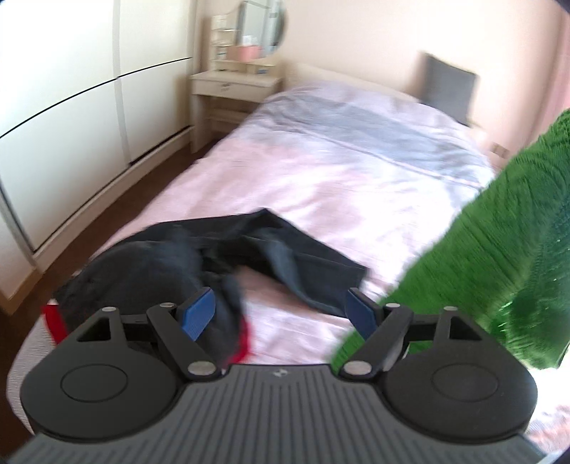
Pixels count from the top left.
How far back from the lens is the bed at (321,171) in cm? 96 cm.
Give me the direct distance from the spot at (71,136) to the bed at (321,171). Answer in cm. 128 cm.
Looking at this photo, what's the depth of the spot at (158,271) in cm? 39 cm.
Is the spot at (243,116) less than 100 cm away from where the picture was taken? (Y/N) N.
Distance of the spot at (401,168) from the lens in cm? 113 cm.
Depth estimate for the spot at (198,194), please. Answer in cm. 77 cm.
